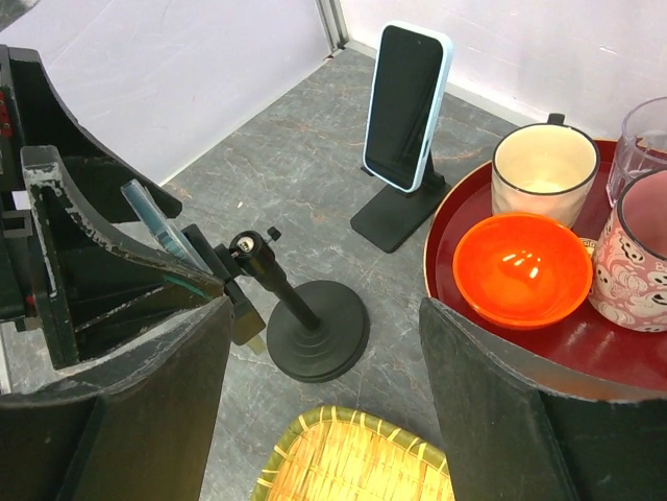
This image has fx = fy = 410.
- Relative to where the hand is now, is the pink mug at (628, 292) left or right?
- right
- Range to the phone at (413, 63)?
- approx. 354 mm
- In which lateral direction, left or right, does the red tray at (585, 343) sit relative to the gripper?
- right
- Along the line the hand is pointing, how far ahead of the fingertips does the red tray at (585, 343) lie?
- approx. 86 mm
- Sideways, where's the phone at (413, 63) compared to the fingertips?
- right 75 mm
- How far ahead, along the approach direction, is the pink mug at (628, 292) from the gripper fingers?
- approx. 94 mm
